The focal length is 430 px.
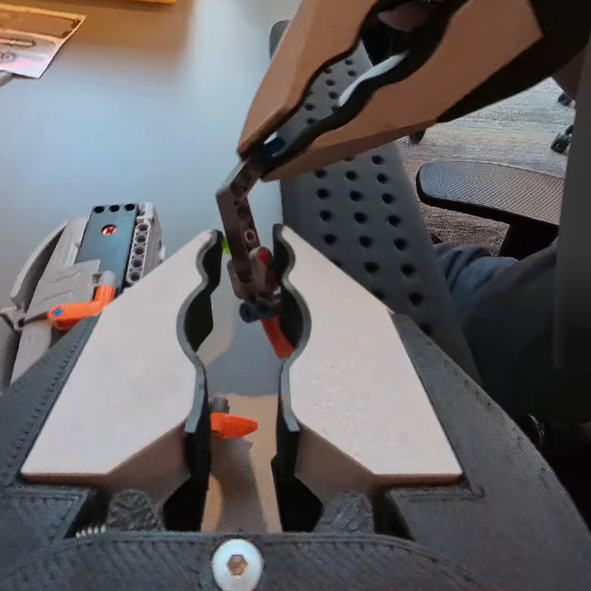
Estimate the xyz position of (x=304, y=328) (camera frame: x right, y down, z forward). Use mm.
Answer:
(1, 7, 94)

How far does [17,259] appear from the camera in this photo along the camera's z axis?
0.249 meters

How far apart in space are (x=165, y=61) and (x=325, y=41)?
1.126 ft

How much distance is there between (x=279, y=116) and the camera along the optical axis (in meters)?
0.139

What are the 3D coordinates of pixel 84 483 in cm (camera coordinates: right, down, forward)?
(-3.2, 2.8, 6.2)

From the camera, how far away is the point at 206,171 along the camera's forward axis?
0.323m

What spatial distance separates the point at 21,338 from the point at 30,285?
3.2cm

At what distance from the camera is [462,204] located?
1.651ft

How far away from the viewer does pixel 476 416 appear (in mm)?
77

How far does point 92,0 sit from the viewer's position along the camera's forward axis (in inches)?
17.70

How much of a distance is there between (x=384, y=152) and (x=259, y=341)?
191 millimetres

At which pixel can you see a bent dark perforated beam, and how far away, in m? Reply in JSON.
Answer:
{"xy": [240, 230], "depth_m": 0.138}

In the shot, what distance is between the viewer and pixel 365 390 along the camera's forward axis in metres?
0.080

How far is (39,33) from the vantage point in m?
0.392

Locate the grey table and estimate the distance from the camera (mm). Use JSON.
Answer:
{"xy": [127, 103], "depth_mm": 355}

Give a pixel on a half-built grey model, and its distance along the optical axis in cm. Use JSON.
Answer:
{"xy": [83, 274], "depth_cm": 17.6}
